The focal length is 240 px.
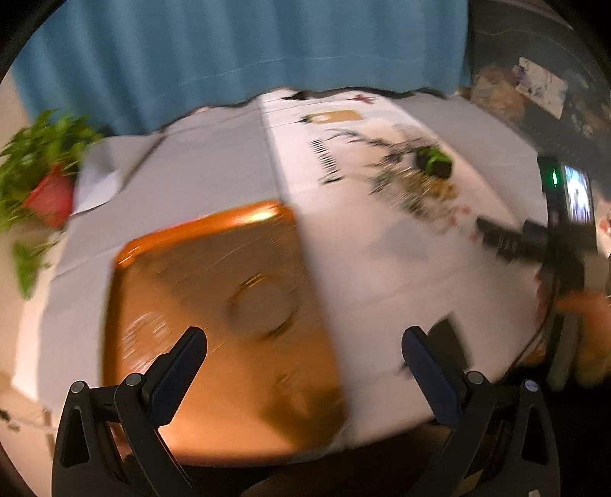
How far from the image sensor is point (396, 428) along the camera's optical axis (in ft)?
0.463

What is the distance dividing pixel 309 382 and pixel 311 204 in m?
0.195

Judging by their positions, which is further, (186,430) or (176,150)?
(176,150)

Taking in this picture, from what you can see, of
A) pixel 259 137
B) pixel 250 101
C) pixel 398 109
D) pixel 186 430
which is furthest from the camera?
pixel 250 101

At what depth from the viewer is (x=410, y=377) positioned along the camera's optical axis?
0.161 m

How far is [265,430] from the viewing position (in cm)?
15.0

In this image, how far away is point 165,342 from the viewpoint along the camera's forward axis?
0.195m

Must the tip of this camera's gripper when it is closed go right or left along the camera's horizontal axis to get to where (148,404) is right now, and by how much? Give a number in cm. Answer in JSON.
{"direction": "left", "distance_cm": 5.2}

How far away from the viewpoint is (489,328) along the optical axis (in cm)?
17.0

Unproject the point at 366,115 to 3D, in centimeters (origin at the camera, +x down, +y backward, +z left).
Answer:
(-29.9, -41.1, -13.1)

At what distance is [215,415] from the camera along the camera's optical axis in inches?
6.22

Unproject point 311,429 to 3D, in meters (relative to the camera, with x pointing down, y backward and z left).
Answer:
(0.132, -0.148, -0.006)

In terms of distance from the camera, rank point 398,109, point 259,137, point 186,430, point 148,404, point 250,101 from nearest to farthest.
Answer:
1. point 148,404
2. point 186,430
3. point 259,137
4. point 398,109
5. point 250,101

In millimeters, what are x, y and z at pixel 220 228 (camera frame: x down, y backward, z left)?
(-38, -267, 99)

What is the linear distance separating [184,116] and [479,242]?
69.9 centimetres

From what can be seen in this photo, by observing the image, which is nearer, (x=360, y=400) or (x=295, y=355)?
(x=360, y=400)

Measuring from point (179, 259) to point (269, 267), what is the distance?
115 mm

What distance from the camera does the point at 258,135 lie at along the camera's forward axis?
0.393m

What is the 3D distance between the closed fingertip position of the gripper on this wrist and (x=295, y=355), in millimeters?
69

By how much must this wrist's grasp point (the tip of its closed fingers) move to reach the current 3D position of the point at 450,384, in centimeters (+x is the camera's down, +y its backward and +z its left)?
(0.8, 7.0, -5.1)

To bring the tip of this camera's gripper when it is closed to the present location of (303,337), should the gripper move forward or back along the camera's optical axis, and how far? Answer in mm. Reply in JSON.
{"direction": "forward", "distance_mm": 61}

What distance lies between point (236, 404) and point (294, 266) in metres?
0.140

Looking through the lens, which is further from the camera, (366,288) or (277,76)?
(277,76)

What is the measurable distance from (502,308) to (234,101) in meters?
0.646

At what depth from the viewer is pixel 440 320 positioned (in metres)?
0.184

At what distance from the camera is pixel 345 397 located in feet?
0.524

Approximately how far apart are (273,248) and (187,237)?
0.116 metres
